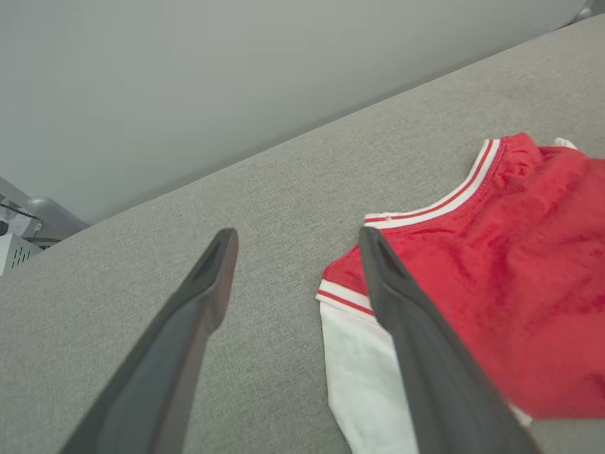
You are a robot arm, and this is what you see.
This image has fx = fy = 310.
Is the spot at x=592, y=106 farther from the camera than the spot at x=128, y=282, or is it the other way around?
spot at x=592, y=106

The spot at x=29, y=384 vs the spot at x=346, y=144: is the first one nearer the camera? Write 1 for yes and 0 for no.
1

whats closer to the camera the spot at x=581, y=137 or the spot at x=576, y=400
spot at x=576, y=400

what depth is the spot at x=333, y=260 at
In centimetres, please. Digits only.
26.9

